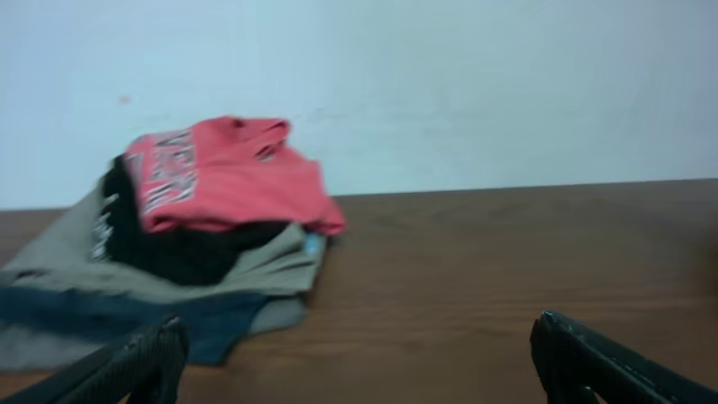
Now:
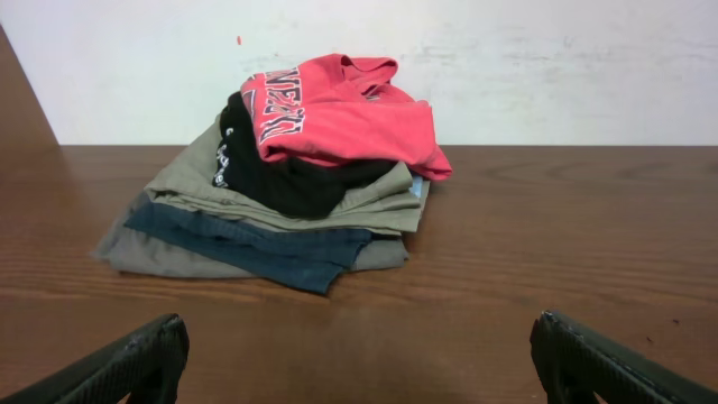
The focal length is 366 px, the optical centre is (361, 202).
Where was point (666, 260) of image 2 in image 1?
[527, 291]
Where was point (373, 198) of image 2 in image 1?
[267, 258]
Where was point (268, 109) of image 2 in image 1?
[155, 175]
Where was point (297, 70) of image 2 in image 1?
[188, 131]
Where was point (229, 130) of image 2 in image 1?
[114, 196]
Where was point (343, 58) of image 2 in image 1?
[237, 120]
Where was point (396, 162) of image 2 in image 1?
[289, 221]
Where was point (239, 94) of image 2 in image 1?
[123, 158]
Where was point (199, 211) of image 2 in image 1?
[72, 290]
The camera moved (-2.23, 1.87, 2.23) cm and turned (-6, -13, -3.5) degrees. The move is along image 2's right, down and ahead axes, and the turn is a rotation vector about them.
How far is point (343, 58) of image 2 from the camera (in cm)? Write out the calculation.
Same point in image 1: (237, 120)
Lens distortion: small
Corrected for the turn = (237, 120) rotated by (6, 13, 3.5) degrees = (328, 79)
Shift in y = 79 - 58 = 21 px
Pixels from centre = 79 - 202 = -123 px
Depth = (focal length * move down - pixels from centre * move ahead) / shift = (366 * 1.87 - (-123) * 2.23) / 21 = (684.42 - (-274.29)) / 21 = 958.71 / 21 = 45.7 cm
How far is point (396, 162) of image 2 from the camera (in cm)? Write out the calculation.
Same point in image 1: (289, 221)
Lens distortion: small
Corrected for the turn = (289, 221) rotated by (6, 13, 3.5) degrees = (373, 181)
Shift in x = 373 - 396 = -23 px
Pixels from centre = 373 - 361 = 12 px
Depth = (focal length * move right - pixels from centre * move ahead) / shift = (366 * (-2.23) - 12 * 2.23) / (-23) = (-816.18 - 26.76) / (-23) = -842.94 / (-23) = 36.6 cm
